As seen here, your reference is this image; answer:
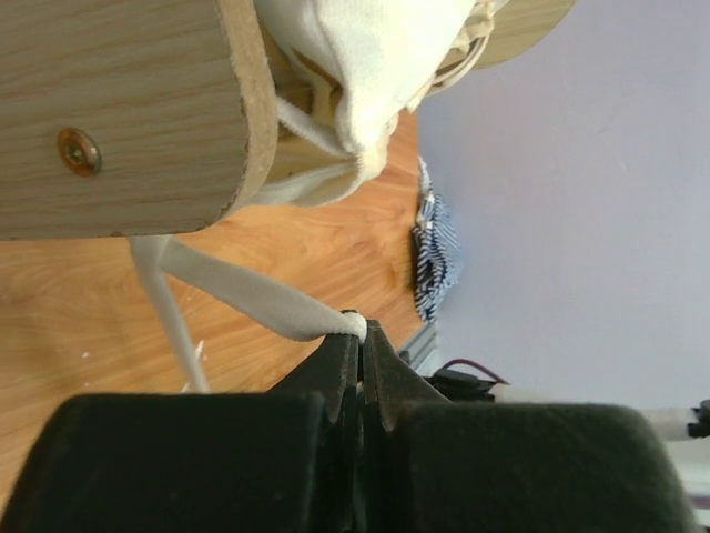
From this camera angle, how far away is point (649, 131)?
0.688m

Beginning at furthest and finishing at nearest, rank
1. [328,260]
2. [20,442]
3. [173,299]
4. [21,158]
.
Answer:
[328,260], [173,299], [20,442], [21,158]

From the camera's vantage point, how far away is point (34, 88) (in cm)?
10.3

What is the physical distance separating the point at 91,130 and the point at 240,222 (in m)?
0.215

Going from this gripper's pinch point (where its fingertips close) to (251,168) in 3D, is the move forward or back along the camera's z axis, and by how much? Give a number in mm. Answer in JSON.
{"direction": "back", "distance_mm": 54}

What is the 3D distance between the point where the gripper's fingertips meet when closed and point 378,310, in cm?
43.0

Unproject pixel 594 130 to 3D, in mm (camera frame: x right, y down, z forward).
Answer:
(390, -235, 721)

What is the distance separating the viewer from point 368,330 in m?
0.126

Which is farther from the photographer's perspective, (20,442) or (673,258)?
(673,258)

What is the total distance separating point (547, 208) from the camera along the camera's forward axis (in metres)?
0.767

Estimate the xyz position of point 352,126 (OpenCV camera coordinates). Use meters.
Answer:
(-0.003, -0.041, 0.123)

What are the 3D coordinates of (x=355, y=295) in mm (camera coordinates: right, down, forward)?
(-8, 30, 510)

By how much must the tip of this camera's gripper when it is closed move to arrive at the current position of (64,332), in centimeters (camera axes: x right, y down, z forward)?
(-13.9, 1.1, 5.2)

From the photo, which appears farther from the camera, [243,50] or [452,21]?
[452,21]

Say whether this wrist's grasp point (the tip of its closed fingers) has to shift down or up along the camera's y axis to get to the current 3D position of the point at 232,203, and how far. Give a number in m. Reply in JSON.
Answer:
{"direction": "up", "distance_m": 0.034}

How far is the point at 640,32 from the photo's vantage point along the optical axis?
0.678m

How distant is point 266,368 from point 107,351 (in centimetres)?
14.4

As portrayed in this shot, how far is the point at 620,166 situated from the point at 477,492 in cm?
82.3

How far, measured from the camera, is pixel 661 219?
69.5 centimetres

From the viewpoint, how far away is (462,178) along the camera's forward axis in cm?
81.7

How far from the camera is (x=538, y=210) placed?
773mm

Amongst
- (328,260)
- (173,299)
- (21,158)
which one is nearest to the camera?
(21,158)

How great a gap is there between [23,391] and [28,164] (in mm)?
119

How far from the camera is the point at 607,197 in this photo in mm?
725

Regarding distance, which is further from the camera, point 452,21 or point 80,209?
point 452,21

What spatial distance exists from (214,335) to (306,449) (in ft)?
0.914

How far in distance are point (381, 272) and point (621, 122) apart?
1.588 feet
